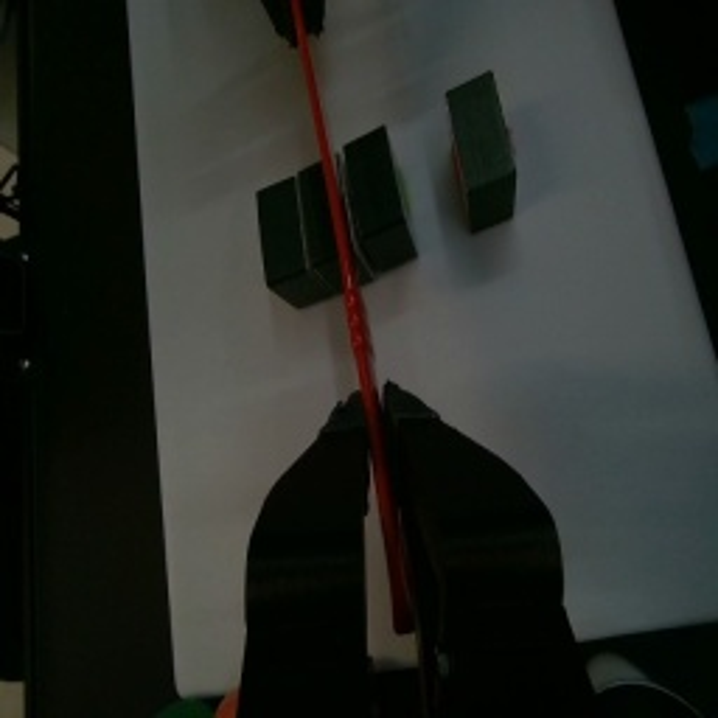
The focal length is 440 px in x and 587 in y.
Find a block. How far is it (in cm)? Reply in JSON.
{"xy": [483, 147], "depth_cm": 17.7}
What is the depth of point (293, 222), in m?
0.201
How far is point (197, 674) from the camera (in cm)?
23.0
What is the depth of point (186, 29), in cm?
29.5
